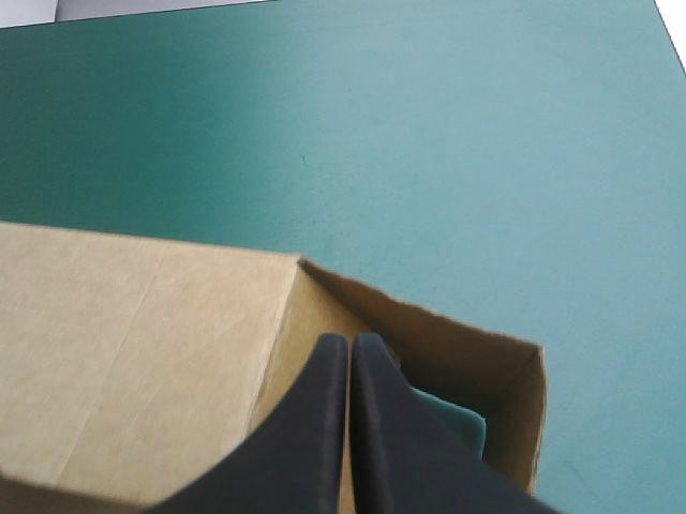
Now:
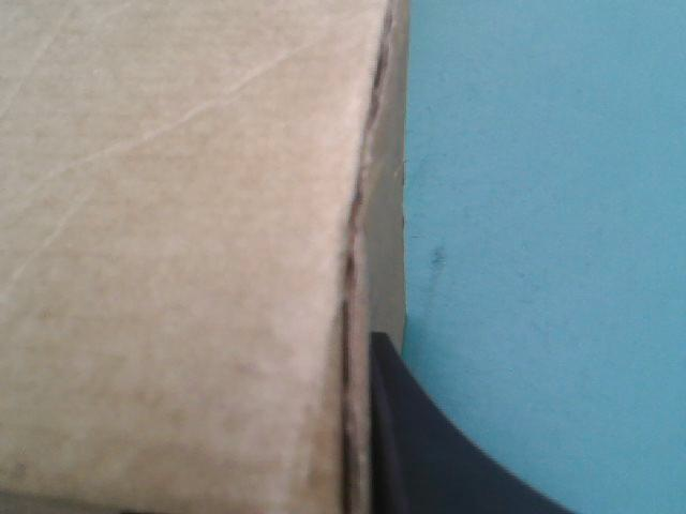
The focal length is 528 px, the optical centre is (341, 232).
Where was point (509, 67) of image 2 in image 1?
[372, 173]
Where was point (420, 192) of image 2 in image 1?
[331, 258]
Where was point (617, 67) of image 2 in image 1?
[434, 167]
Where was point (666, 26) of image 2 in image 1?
[457, 138]
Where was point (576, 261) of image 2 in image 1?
[427, 285]
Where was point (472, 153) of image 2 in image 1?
[358, 229]
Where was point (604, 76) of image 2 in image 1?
[426, 173]
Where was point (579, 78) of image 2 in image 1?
[413, 176]
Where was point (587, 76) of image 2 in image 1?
[418, 174]
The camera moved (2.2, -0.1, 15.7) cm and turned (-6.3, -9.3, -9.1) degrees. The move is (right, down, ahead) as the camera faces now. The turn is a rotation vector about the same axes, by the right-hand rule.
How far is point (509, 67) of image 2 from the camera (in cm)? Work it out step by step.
In image 1: (372, 173)
Lens distortion: small
Without the rotation = (372, 173) rotated by (6.3, 9.3, 9.1) degrees = (475, 124)
Disparity in y = 124 − 67 = 57 px
Pixels from centre = 124 − 232 = -108 px
Depth = (focal length × move down − pixels from centre × move ahead) ÷ disparity = (528 × (-0.1) − (-108) × 15.7) ÷ 57 = (-52.8 − (-1695.6)) ÷ 57 = 1642.8 ÷ 57 = 28.8 cm
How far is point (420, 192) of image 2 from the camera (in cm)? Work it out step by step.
In image 1: (331, 258)
Lens distortion: small
Without the rotation = (331, 258) rotated by (6.3, 9.3, 9.1) degrees = (418, 205)
Disparity in y = 205 − 192 = 13 px
Pixels from centre = 205 − 232 = -27 px
Depth = (focal length × move down − pixels from centre × move ahead) ÷ disparity = (528 × (-0.1) − (-27) × 15.7) ÷ 13 = (-52.8 − (-423.9)) ÷ 13 = 371.1 ÷ 13 = 28.5 cm
